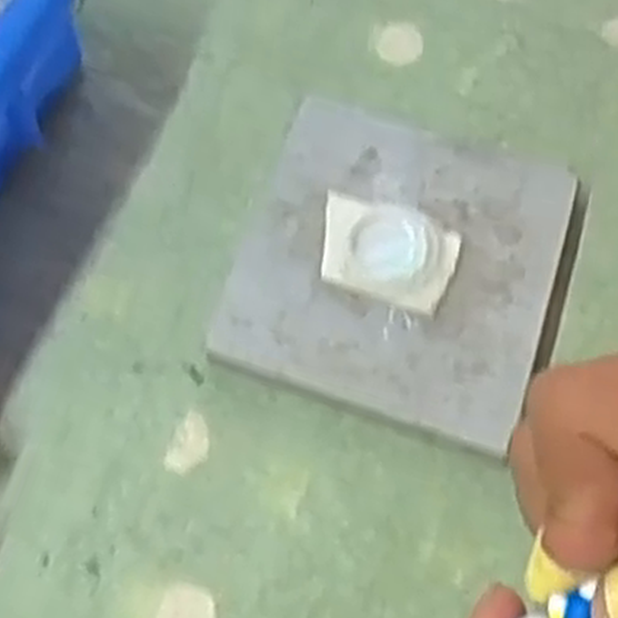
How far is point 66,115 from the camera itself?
14.70 inches

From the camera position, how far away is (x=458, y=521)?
0.309 metres

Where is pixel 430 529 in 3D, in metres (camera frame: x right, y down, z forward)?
(0.035, 0.063, 0.308)

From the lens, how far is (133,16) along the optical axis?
38.7cm

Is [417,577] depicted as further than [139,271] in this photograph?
No

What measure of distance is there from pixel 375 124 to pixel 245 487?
0.128m

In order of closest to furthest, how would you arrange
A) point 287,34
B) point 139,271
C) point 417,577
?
point 417,577 < point 139,271 < point 287,34

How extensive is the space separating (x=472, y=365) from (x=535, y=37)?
133 mm

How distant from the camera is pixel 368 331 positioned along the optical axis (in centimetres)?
32.4

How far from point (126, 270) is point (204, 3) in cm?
11.0

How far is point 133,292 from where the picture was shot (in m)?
0.342

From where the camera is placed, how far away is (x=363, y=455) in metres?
0.317

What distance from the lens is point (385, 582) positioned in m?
0.304

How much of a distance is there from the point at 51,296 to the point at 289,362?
82mm

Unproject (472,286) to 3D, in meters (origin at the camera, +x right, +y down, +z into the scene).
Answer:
(0.051, -0.007, 0.328)

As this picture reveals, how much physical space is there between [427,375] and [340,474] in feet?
0.127

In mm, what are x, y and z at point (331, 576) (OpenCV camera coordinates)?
(7, 74, 306)

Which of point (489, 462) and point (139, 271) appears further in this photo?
point (139, 271)

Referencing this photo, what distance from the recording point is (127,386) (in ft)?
1.081

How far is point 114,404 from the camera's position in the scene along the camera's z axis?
0.327m

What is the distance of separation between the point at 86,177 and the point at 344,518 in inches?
5.73

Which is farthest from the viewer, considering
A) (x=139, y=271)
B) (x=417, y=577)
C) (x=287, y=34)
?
(x=287, y=34)
